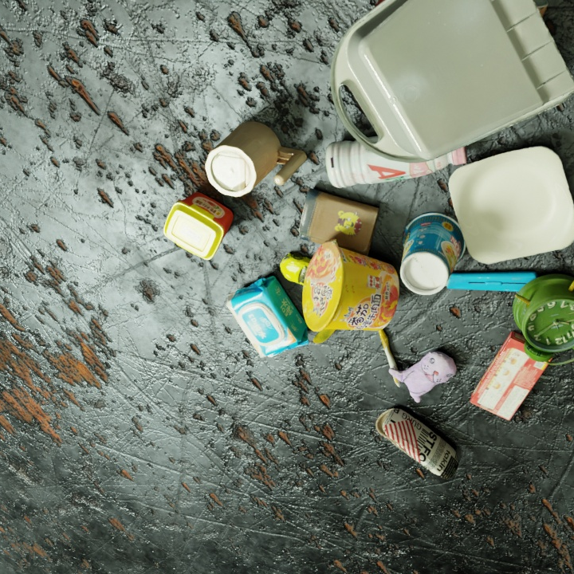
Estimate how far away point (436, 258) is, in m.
1.037
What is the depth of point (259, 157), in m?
1.036
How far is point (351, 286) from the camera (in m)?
1.071
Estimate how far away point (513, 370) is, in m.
1.197
